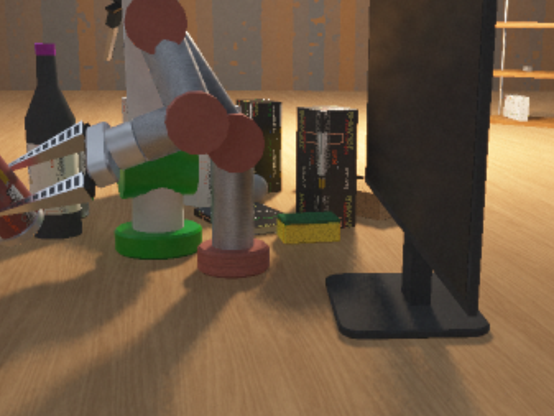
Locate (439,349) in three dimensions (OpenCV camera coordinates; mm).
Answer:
(171, 148, 825)

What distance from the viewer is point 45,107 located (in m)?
1.252

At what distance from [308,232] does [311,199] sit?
0.355 feet

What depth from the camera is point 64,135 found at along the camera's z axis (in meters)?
1.059

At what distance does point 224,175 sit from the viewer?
3.498 feet

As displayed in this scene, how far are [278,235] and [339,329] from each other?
43.5cm

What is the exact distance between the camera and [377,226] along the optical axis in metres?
1.375

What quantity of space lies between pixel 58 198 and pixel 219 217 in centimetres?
21.1

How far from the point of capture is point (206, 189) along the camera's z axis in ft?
4.914

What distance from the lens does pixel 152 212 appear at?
1177 mm

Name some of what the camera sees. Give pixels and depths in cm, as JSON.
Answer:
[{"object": "monitor", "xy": [431, 94], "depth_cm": 77.1}, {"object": "sponge", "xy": [308, 227], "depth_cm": 125.2}, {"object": "bottle", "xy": [43, 127], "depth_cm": 125.0}, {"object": "box", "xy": [327, 161], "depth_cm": 131.6}]

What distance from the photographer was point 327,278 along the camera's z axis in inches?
40.93

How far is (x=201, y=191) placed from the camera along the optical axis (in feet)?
4.949

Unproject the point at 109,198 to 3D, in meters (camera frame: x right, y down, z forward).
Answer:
(-0.332, -0.019, 1.613)

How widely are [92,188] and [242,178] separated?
7.71 inches
